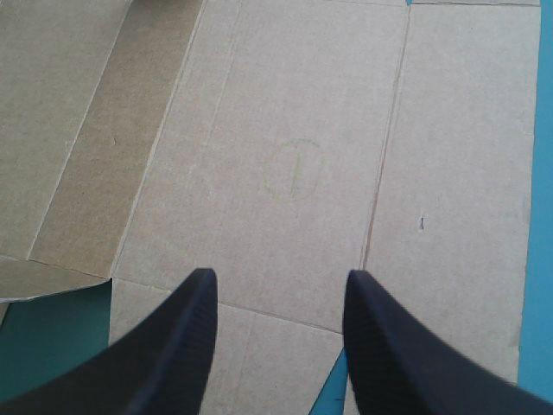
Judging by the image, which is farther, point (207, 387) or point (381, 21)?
point (381, 21)

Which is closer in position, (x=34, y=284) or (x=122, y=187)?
(x=34, y=284)

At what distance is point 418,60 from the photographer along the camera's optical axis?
0.344 metres

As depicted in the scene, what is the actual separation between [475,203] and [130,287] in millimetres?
260

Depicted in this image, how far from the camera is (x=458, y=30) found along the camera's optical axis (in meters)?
0.345

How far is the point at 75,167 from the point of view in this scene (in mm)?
378

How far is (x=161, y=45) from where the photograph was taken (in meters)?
0.408

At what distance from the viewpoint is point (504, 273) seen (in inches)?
10.96

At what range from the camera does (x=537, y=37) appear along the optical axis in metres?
0.328

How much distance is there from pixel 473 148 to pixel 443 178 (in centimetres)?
3.2

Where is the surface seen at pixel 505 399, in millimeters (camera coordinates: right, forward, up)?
(34, 64, -31)

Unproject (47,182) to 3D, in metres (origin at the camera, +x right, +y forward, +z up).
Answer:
(-0.200, 0.378, 0.004)

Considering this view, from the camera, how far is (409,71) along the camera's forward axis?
34.2cm

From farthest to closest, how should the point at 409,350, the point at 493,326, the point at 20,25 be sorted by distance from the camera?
the point at 20,25
the point at 493,326
the point at 409,350

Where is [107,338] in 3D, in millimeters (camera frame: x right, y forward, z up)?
(-124, 319, -112)

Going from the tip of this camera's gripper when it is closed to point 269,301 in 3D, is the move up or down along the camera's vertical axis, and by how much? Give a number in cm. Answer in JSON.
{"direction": "down", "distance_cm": 4.9}

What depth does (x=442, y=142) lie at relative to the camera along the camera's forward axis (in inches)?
12.47

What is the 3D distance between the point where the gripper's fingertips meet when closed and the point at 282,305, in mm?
186

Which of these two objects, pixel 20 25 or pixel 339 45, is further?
pixel 20 25

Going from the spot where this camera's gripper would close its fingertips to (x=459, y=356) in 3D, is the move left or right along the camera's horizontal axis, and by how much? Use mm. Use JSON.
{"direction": "right", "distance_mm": 32}

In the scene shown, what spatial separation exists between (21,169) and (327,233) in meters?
0.283

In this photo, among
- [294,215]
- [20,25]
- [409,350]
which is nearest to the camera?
[409,350]

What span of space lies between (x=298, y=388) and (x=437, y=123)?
0.213 meters

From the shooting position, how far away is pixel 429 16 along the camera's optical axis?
1.165 feet

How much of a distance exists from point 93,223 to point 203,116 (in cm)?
12.7

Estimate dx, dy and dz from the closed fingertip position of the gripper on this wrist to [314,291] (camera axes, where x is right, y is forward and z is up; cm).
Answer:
(2.6, 17.7, -4.1)

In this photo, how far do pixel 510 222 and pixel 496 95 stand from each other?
0.319 feet
